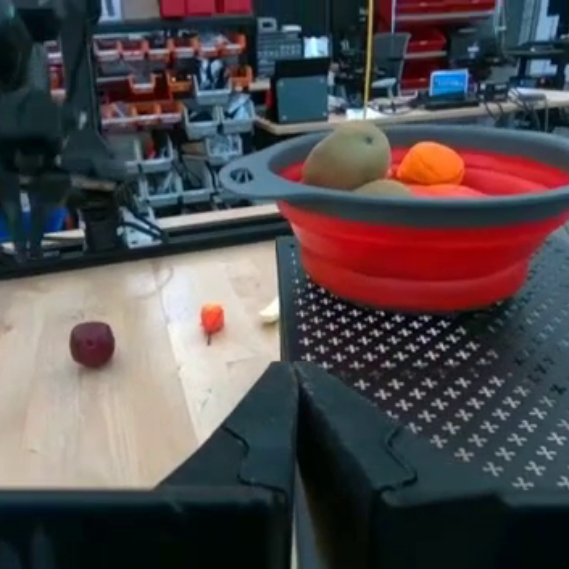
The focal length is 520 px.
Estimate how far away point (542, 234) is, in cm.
26.8
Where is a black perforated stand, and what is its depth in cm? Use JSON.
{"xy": [495, 387], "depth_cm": 24.3}
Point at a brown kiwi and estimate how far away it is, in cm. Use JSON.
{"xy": [345, 155], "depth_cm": 32.5}
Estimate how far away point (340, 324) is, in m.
0.303
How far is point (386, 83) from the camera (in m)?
3.617
